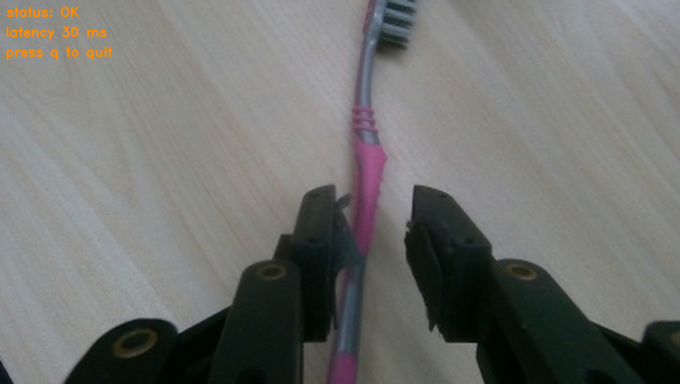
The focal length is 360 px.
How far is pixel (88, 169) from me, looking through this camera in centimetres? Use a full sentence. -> The range from the camera to pixel (88, 169) is 13.3 cm.
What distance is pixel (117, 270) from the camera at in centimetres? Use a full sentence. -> The photo places pixel (117, 270) at a depth of 12.8 cm.
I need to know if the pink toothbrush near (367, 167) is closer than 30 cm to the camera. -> yes
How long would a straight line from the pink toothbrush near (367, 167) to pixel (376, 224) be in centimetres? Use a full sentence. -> The pink toothbrush near (367, 167) and pixel (376, 224) are 2.1 cm apart.
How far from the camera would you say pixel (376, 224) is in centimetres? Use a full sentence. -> The distance between the lens and pixel (376, 224) is 13.2 cm.
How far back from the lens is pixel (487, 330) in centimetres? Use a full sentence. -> The depth of pixel (487, 330) is 6.9 cm.
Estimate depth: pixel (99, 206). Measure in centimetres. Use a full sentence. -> Seen from the camera, pixel (99, 206) lies at a depth of 13.1 cm.
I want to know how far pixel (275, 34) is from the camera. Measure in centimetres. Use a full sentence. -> Measured from the camera, pixel (275, 34) is 14.1 cm away.
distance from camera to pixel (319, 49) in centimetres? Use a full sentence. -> Pixel (319, 49) appears at a camera distance of 14.0 cm.
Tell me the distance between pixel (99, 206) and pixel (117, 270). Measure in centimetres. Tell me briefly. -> Straight-line distance, pixel (99, 206) to pixel (117, 270): 2.5 cm.
